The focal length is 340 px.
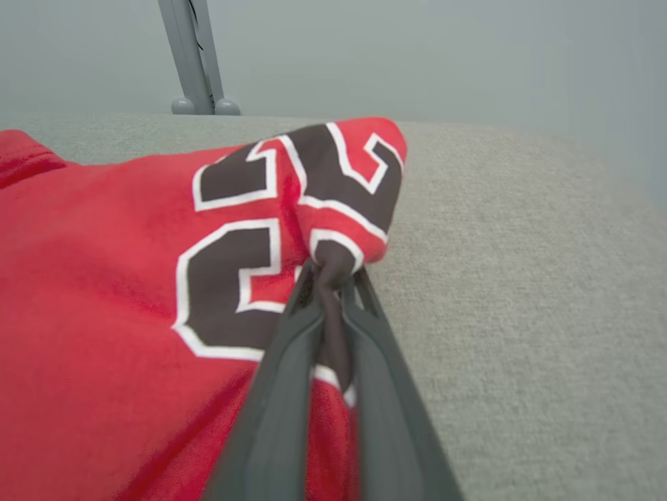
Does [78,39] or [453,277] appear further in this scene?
[78,39]

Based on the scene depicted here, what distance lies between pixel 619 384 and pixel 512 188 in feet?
0.423

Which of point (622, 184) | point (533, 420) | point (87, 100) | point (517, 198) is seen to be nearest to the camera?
point (533, 420)

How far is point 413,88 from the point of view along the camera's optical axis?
1.692 feet

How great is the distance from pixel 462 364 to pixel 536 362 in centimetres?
3.1

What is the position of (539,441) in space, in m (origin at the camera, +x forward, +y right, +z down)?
(0.117, 0.073, 0.068)

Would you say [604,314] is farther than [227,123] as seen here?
No

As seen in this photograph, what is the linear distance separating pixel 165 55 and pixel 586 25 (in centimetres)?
59.2

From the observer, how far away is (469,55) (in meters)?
0.477

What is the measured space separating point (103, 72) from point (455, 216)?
57.6cm

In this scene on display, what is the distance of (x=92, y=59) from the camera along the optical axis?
487 mm

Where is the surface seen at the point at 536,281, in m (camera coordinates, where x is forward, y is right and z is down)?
(0.166, 0.100, 0.015)

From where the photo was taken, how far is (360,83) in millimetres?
513

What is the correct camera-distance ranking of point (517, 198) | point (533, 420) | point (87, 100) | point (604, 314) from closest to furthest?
point (533, 420) < point (604, 314) < point (517, 198) < point (87, 100)

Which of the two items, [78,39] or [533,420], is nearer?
[533,420]

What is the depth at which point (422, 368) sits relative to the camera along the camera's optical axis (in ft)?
0.433

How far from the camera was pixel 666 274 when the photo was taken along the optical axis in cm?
17.6

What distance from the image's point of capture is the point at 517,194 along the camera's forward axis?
214mm

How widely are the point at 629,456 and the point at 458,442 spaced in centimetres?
6.2

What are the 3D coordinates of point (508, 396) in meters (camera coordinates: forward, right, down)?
(0.127, 0.066, 0.055)

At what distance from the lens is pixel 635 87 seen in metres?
0.495

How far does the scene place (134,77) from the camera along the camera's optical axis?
1.664 ft

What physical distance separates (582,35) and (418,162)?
0.432 metres
